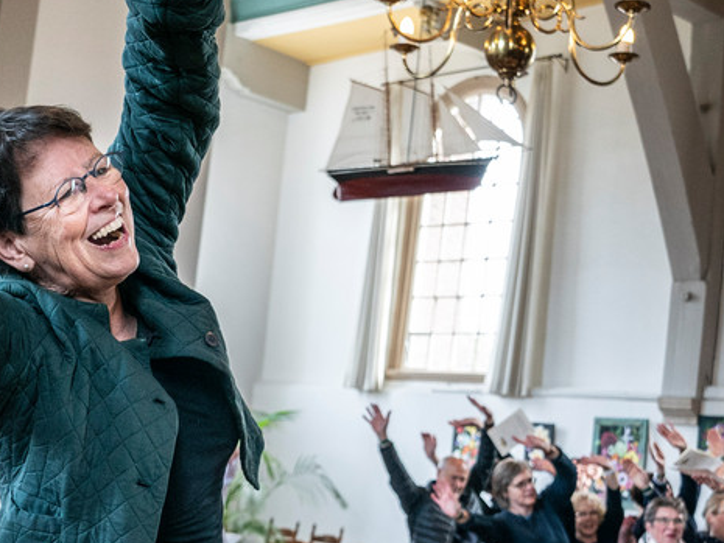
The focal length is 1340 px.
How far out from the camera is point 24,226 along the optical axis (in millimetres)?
1301

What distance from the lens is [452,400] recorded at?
1206 cm

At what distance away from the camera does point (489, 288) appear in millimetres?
12332

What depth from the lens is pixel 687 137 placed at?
398 inches

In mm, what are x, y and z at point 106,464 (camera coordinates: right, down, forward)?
(-233, 176, 1206)

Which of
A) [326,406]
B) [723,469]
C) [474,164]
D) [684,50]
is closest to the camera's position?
[723,469]

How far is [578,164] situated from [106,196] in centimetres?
1047

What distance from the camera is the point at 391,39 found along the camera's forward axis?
12947 millimetres

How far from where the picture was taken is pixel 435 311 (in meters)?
12.8

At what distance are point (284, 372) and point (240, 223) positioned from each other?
162 cm

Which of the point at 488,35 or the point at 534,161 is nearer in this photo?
the point at 488,35

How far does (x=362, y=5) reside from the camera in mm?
12303

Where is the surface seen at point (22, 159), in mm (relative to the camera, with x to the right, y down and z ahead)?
(-328, -107, 1302)

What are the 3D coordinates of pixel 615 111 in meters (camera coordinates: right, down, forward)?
(2.07, -1.29, 11.27)

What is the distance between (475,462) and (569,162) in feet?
16.0

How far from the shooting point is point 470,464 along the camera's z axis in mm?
7952

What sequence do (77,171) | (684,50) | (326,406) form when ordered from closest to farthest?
(77,171) < (684,50) < (326,406)

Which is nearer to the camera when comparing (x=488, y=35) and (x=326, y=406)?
(x=488, y=35)

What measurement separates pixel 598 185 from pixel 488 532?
226 inches

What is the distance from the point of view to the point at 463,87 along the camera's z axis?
493 inches

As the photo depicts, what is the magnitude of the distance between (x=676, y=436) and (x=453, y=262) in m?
6.60

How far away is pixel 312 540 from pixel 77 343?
1127cm

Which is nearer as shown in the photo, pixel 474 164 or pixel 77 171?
pixel 77 171
